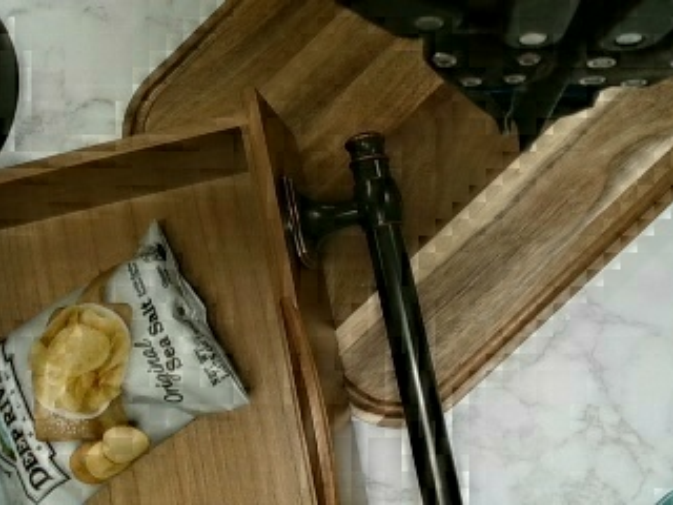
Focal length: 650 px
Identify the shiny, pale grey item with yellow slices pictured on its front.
It is a bag of sea salt potato chips.
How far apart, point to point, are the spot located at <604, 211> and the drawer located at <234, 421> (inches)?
Roughly 10.9 inches.
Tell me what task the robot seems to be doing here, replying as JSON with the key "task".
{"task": "moving an item into or out of a wooden container, or moving the container by its handle"}
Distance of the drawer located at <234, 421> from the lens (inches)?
Roughly 16.7 inches.
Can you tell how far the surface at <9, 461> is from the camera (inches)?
Roughly 16.1 inches.
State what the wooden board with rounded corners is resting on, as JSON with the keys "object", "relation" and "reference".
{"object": "wooden board with rounded corners", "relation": "on", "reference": "white marble-patterned surface"}
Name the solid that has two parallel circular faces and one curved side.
A cylinder
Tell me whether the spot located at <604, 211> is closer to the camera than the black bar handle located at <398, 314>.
No.
